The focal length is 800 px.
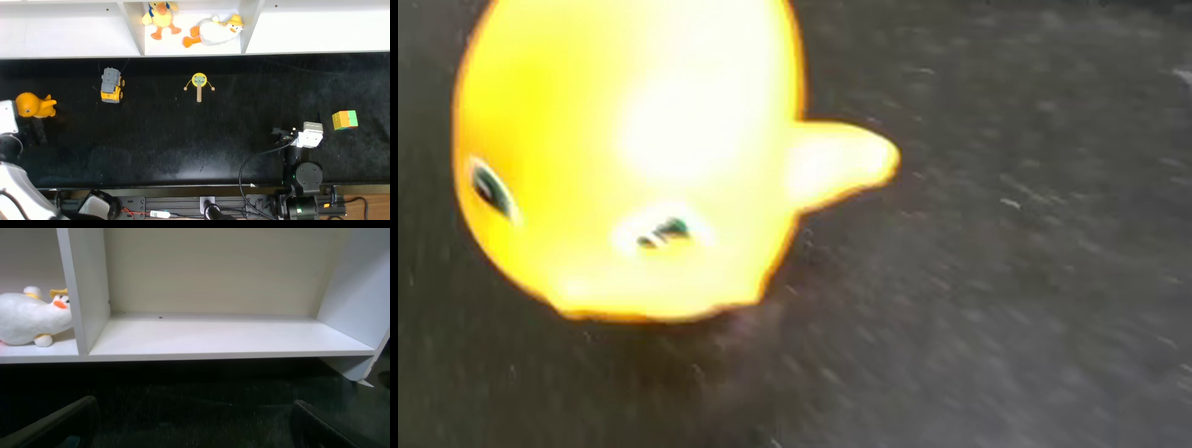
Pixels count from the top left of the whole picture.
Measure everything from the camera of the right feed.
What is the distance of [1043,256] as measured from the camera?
25.8 cm

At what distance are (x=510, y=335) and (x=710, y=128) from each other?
14.5 centimetres

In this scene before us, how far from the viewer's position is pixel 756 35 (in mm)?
129

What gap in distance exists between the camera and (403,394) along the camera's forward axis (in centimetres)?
22.7

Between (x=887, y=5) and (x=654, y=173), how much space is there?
18.2 centimetres

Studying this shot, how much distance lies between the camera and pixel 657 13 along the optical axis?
0.394ft

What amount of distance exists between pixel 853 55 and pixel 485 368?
0.157m

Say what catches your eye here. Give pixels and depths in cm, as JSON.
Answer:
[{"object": "yellow rubber duck toy", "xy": [635, 114], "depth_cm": 11.7}]

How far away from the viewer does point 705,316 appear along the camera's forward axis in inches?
9.57

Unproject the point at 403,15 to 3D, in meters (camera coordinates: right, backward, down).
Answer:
(-0.139, -0.269, -0.075)

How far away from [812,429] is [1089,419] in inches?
3.06

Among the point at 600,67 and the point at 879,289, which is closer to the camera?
the point at 600,67

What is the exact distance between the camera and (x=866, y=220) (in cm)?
25.8

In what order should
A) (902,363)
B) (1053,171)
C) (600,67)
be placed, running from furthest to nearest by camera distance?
(1053,171) → (902,363) → (600,67)

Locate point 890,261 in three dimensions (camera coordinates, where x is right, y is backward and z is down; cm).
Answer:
(2.8, -25.4, 1.2)

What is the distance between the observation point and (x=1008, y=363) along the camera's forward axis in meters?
0.247

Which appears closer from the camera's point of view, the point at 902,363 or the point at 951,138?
the point at 902,363

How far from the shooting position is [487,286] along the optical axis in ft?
0.788
